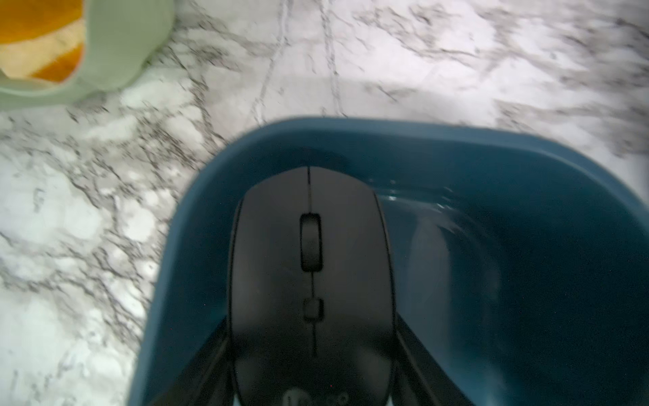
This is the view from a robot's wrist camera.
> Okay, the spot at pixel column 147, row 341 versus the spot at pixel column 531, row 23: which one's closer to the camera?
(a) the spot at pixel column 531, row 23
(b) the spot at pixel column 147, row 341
(b) the spot at pixel column 147, row 341
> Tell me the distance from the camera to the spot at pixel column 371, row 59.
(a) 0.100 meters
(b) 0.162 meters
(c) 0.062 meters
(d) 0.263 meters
(b) 0.162 meters
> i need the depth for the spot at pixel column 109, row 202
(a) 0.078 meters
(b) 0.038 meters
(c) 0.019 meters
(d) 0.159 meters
(d) 0.159 meters
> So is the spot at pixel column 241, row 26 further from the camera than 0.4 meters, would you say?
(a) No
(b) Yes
(a) No
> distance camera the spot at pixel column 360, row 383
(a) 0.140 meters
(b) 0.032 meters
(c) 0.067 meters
(c) 0.067 meters
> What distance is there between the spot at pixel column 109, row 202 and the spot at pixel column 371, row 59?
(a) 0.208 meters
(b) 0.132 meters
(a) 0.208 meters
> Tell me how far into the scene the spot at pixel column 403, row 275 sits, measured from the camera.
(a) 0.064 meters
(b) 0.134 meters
(b) 0.134 meters
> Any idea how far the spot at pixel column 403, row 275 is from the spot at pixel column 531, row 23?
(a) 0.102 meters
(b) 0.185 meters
(b) 0.185 meters
